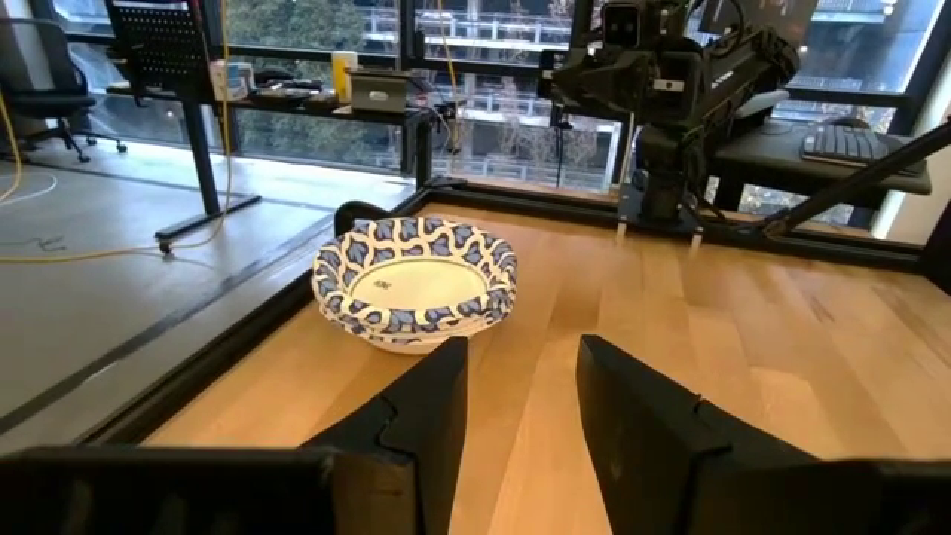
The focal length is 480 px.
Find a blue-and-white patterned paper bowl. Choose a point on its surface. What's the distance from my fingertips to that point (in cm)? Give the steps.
Where the fingertips would meet: at (524, 356), depth: about 11.0 cm
Blue-and-white patterned paper bowl: at (413, 274), depth: about 50.4 cm
Ahead = object depth - fingertip depth = 50.4 - 11.0 = 39.4 cm
Right of the fingertips: about -7.9 cm
Down from the fingertips: about -1.7 cm
Distance = sqrt(ahead^2 + right^2 + down^2) = sqrt(39.4^2 + (-7.9)^2 + (-1.7)^2) = 40.2 cm
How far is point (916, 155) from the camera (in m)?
0.598
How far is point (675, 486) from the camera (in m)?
0.062
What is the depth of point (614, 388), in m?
0.080
